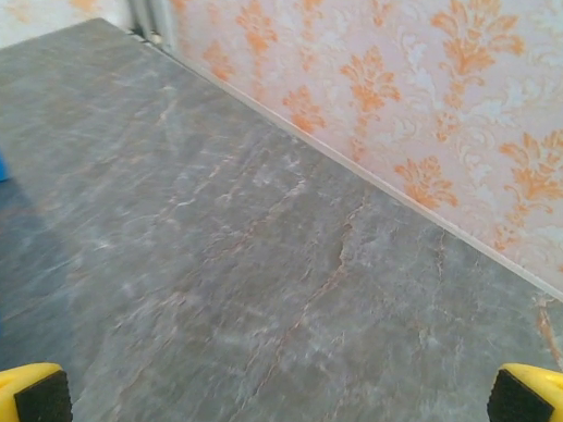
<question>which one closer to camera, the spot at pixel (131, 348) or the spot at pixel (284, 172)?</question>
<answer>the spot at pixel (131, 348)</answer>
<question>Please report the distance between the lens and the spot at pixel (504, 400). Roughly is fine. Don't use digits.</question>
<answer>eighty-seven millimetres</answer>
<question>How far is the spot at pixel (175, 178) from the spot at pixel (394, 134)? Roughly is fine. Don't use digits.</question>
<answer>one hundred seventy-six millimetres</answer>
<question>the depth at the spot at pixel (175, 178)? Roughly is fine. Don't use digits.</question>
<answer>three hundred twelve millimetres</answer>
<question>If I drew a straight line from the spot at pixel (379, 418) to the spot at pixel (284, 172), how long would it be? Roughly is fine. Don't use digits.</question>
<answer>one hundred seventy-nine millimetres</answer>
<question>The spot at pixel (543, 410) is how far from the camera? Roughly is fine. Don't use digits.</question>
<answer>seventy-five millimetres</answer>
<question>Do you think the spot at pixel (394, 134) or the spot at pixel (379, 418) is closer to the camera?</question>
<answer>the spot at pixel (379, 418)</answer>
